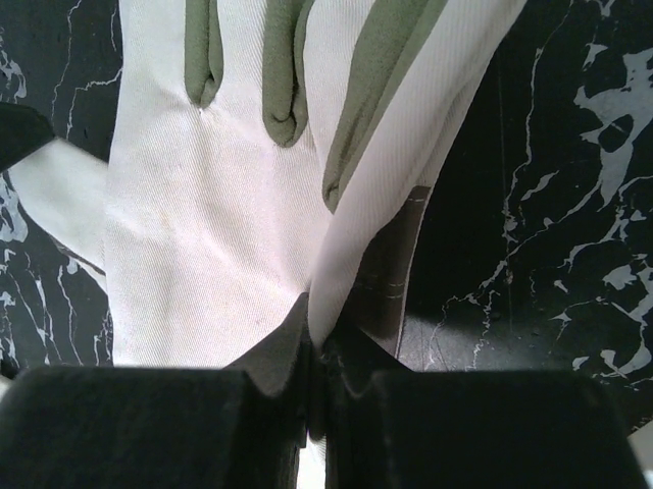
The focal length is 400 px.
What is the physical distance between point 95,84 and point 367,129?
0.144 m

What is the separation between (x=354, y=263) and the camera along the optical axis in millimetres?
101

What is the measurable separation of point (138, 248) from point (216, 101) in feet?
0.212

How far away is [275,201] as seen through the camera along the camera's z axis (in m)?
0.135

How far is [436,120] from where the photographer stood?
0.301ft

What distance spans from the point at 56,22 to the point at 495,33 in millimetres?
189

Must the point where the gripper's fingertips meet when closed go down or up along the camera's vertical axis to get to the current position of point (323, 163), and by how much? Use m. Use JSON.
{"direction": "up", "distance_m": 0.045}

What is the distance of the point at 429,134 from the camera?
9.3 centimetres

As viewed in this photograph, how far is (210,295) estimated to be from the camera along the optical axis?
0.511ft

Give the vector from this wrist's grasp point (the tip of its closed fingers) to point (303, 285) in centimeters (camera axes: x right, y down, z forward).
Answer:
(-0.6, -0.6, -0.6)

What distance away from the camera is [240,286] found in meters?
0.152

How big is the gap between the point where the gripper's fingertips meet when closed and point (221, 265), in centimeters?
3.9

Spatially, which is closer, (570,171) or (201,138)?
(570,171)

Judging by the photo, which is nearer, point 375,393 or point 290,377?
point 375,393

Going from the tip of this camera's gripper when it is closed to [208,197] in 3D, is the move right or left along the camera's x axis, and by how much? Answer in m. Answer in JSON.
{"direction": "left", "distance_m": 0.039}

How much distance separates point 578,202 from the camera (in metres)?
0.117

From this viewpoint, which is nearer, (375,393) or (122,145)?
(375,393)

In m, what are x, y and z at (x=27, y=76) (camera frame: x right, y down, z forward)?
(-0.147, -0.084, 0.194)

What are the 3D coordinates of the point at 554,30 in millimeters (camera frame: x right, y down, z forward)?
(62, -60, 108)

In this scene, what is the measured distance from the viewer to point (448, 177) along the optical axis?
0.424 ft

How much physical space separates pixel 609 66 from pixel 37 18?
0.748 ft

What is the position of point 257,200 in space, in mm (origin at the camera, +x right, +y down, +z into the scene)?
(-24, -17, 137)

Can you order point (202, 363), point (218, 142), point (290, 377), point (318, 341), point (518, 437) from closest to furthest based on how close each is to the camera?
point (518, 437), point (290, 377), point (318, 341), point (218, 142), point (202, 363)

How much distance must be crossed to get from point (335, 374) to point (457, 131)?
7.9 centimetres

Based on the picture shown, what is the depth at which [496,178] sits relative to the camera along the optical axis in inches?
4.87

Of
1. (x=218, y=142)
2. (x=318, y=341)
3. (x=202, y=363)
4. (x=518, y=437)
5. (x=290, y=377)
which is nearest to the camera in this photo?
(x=518, y=437)

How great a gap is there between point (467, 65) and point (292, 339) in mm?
75
